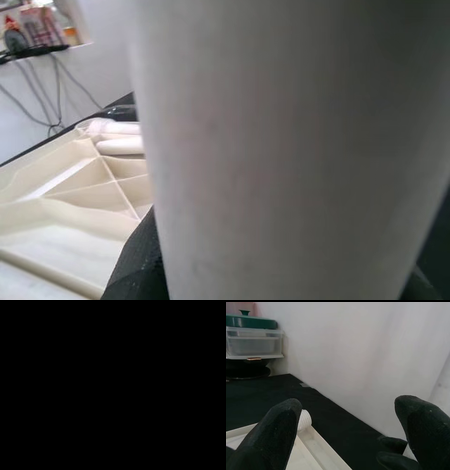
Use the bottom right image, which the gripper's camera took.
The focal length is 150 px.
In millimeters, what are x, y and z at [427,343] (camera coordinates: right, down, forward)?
(234, -111, 386)

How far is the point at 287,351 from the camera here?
0.936m

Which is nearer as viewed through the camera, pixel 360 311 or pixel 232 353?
pixel 360 311

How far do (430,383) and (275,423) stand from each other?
43.0cm

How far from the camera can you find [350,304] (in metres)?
0.533

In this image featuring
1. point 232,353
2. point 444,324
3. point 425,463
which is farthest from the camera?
point 232,353

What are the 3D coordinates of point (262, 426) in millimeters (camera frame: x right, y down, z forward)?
(-34, 18, 68)

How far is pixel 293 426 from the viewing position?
0.082m

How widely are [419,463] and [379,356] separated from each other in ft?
1.472

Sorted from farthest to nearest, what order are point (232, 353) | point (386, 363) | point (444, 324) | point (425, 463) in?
1. point (232, 353)
2. point (386, 363)
3. point (444, 324)
4. point (425, 463)

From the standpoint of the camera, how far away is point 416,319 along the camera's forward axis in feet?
1.285

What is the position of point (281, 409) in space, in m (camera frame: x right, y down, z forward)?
(-0.029, 0.012, 0.078)

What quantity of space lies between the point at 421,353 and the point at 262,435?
0.438 m

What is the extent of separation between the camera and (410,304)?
0.395 m

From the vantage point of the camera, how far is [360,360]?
55.0 centimetres

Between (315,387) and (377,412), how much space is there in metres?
0.374

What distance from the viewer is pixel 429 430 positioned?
0.227ft

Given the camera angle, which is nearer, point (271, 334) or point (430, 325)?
point (430, 325)

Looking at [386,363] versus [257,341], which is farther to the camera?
[257,341]

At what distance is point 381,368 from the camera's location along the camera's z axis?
49.5 cm

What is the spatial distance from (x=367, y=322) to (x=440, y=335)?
22.1cm

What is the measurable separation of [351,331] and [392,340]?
171mm

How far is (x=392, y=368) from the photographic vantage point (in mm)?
469
